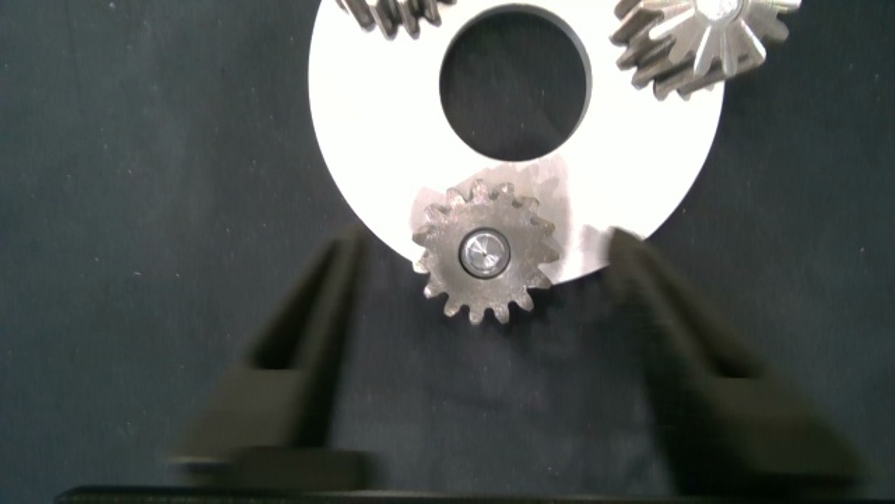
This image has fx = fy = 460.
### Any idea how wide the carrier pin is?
1.4 cm

